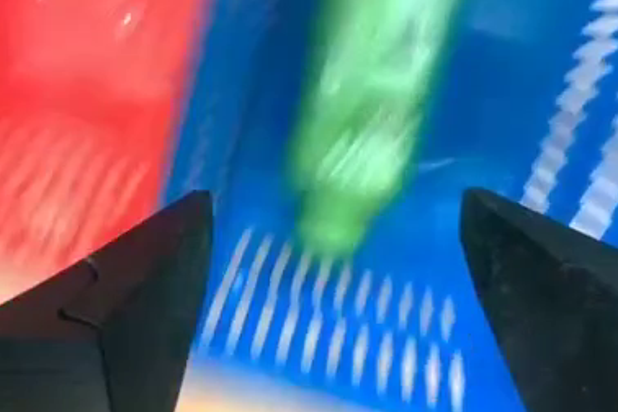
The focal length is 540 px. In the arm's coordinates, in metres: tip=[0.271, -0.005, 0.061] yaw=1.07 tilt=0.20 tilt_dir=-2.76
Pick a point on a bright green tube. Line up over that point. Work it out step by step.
Bright green tube: pixel (375, 82)
Where the gripper would land: (358, 159)
Gap right in the image ≈ 0.004 m
Gap up in the image ≈ 0.023 m
Image right, in the arm's axes = (cos(yaw), sin(yaw)) = (cos(1.07), sin(1.07)) = (0.480, 0.877)
Image up, in the arm's axes = (-sin(yaw), cos(yaw)) = (-0.877, 0.480)
Move = gap right × image right + gap up × image up = 0.004 × (0.480, 0.877) + 0.023 × (-0.877, 0.480) = (-0.018, 0.015) m
New position = tip + move = (0.271, -0.005) + (-0.018, 0.015) = (0.253, 0.010) m
Length of the move = √((-0.018)² + 0.015²) = 0.023 m
Lined up before the move (within 0.02 m)? 0.023 ≥ 0.02, so no
